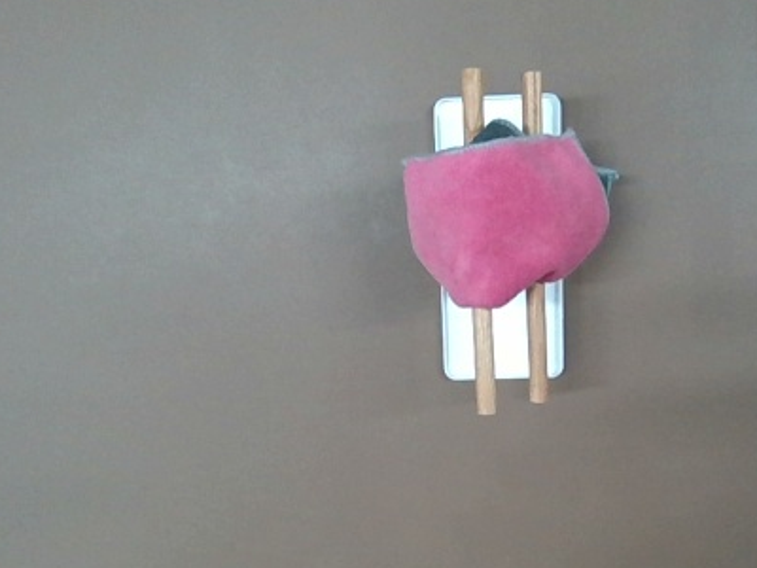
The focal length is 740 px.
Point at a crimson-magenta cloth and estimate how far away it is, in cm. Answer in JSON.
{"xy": [508, 213], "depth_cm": 49.5}
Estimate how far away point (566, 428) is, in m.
0.670
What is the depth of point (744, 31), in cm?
59.8
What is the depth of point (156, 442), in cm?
68.6
